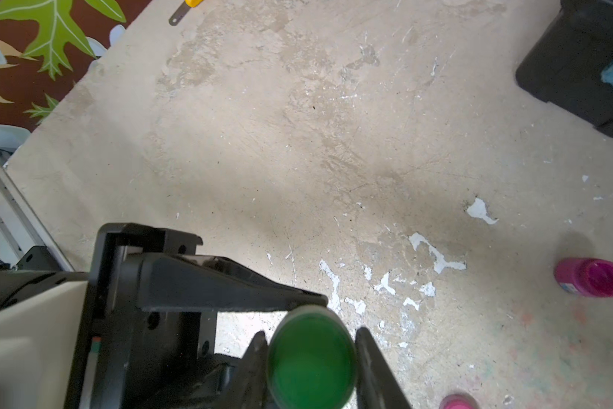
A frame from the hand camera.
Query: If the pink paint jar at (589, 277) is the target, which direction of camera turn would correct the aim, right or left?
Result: right
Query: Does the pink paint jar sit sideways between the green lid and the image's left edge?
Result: no
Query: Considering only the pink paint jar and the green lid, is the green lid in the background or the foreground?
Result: the foreground
